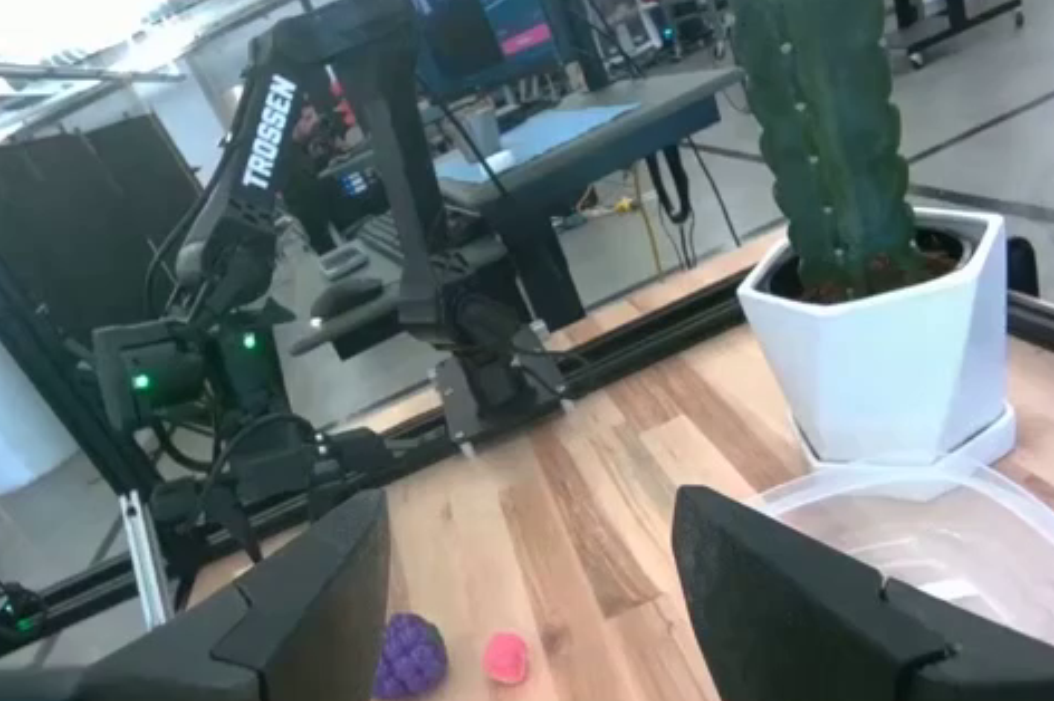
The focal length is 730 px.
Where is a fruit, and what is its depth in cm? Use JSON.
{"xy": [409, 675], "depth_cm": 45.7}
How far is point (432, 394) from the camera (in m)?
0.861
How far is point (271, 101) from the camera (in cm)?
55.7
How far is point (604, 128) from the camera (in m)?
1.082
